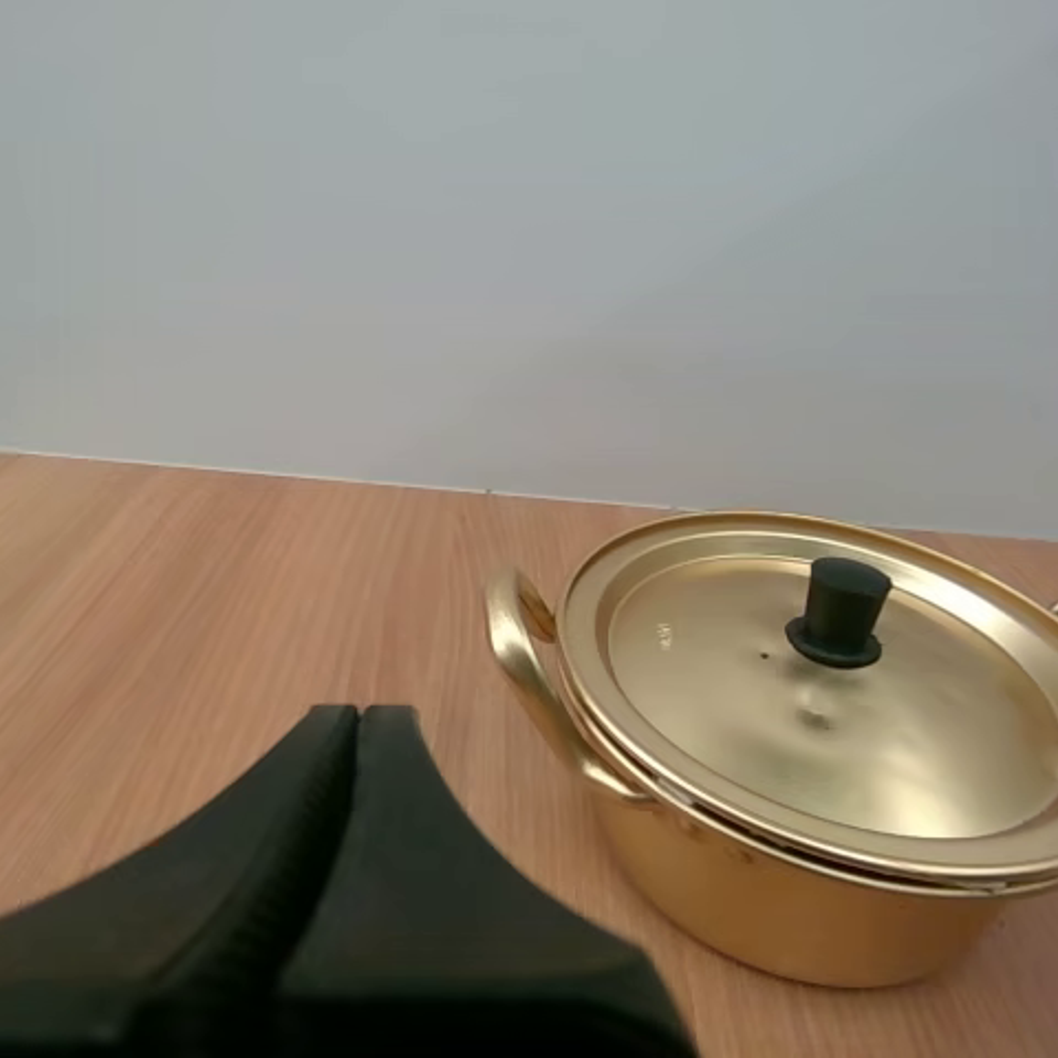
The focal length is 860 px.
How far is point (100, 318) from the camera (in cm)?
47.5
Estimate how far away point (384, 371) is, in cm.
47.7
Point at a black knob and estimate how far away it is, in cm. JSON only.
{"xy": [849, 589], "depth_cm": 24.5}
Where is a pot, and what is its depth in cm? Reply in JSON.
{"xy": [845, 748], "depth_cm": 22.8}
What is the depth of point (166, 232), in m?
0.45
